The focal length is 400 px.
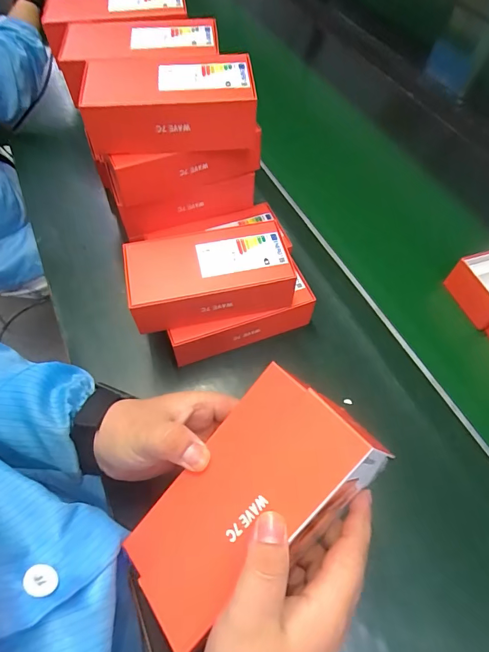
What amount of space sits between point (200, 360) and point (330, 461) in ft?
0.91

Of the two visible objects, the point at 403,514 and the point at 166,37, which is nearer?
the point at 403,514

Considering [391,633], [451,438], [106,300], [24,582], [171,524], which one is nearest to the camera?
[24,582]

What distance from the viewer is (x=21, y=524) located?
0.877ft

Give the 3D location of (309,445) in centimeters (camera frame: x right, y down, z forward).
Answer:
(4.3, 7.9, 26.0)

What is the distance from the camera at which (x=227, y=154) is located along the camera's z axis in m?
0.47

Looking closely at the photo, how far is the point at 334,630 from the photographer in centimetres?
23.4

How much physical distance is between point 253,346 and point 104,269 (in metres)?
0.26

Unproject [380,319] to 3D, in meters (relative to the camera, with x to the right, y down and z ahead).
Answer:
(0.189, -0.009, 0.550)

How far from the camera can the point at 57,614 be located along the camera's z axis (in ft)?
0.79

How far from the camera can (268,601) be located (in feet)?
0.71

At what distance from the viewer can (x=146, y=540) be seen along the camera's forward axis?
289mm

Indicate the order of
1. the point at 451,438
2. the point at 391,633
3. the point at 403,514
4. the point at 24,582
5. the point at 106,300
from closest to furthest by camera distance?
the point at 24,582, the point at 391,633, the point at 403,514, the point at 451,438, the point at 106,300

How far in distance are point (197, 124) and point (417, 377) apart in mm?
392

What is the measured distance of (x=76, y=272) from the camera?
58.1cm

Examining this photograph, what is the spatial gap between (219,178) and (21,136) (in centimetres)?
48.4

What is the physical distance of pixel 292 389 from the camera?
27.5 cm

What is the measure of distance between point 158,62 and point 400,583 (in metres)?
0.60

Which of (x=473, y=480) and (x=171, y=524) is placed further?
(x=473, y=480)

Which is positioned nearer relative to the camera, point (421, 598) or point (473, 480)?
point (421, 598)

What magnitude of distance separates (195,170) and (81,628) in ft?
1.47

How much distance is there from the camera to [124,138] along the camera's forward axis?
431 mm

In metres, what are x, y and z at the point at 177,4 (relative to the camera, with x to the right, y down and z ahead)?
(-0.089, -0.427, 0.527)
